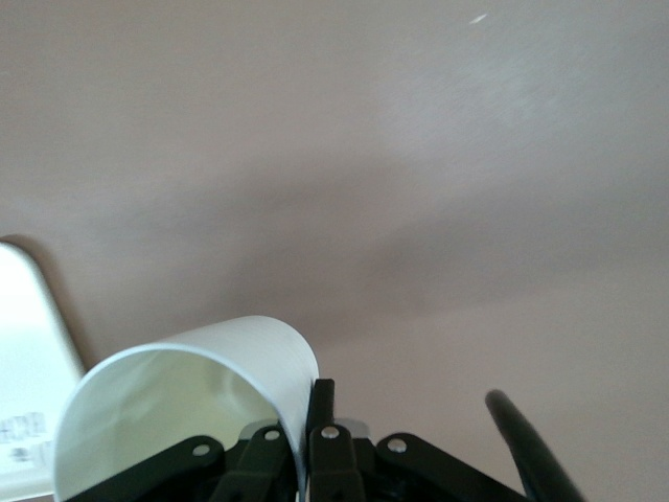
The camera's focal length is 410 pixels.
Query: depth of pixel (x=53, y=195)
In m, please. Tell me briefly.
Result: The estimated depth of pixel (x=53, y=195) from the camera is 0.293 meters.
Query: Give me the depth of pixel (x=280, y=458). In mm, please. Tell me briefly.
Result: The camera sees pixel (x=280, y=458) at a depth of 106 millimeters.
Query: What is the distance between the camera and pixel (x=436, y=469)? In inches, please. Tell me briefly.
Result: Measured from the camera, pixel (x=436, y=469) is 3.9 inches away.
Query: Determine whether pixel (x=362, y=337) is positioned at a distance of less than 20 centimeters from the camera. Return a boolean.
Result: False
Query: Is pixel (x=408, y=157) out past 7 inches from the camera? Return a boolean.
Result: True
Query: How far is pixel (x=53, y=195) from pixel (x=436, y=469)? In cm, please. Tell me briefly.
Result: A straight line from pixel (x=53, y=195) to pixel (x=436, y=469) would be 31.7 centimeters long.
